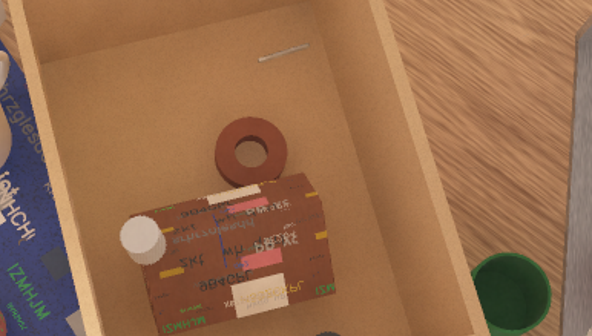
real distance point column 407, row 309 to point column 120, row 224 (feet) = 0.9
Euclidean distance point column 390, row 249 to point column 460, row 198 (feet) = 0.3
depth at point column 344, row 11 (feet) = 3.9
